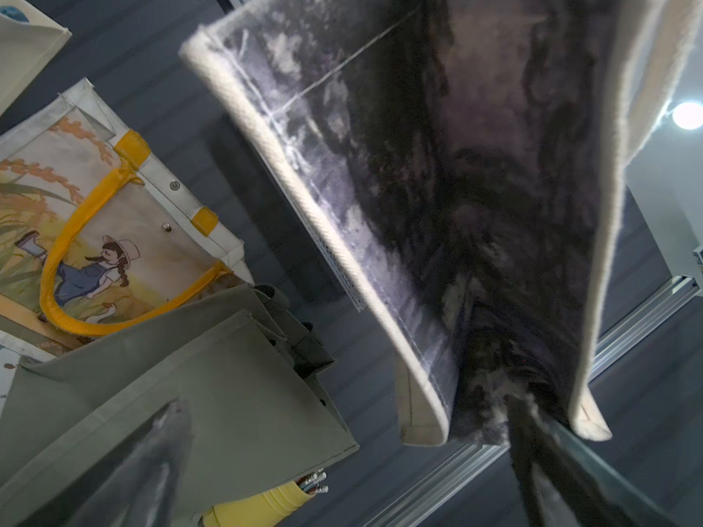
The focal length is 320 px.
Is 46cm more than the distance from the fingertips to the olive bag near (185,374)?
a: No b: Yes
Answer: b: Yes
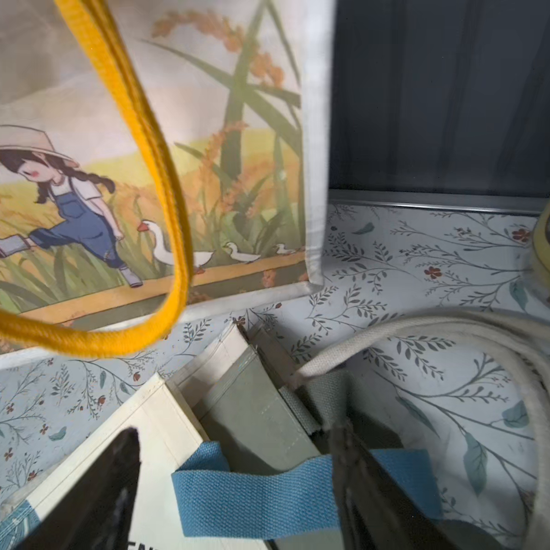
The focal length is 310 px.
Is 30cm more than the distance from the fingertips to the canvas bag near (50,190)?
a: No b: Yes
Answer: b: Yes
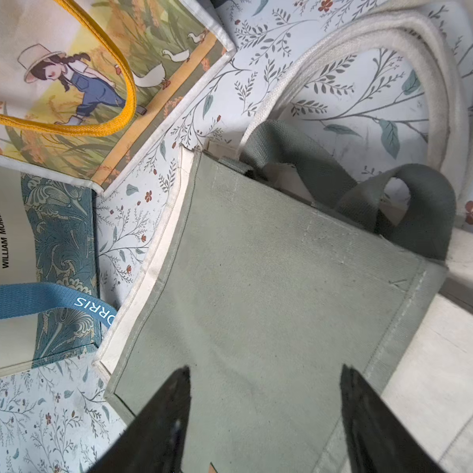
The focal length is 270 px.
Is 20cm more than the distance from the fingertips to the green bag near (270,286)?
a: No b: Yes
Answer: b: Yes
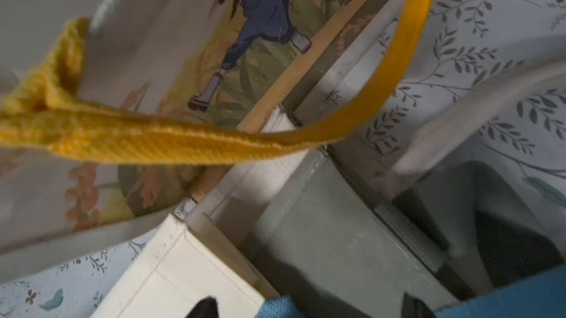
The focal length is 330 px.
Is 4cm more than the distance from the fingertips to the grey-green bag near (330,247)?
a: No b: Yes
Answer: a: No
